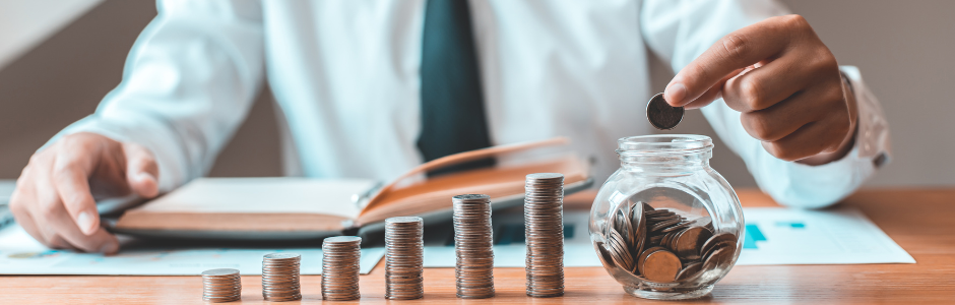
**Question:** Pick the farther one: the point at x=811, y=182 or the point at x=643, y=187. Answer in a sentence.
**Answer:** Of the point at x=811, y=182 and the point at x=643, y=187, the one sitting further away is the point at x=811, y=182.

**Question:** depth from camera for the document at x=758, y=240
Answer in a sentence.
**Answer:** As far as I can tell, the document at x=758, y=240 is 533 mm from the camera.

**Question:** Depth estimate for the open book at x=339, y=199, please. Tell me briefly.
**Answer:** The open book at x=339, y=199 sits 588 mm from the camera.

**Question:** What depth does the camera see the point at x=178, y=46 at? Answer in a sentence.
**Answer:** The z-distance from the camera to the point at x=178, y=46 is 847 mm.

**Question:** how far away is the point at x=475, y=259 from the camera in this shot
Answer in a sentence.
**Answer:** The range from the camera to the point at x=475, y=259 is 418 mm.

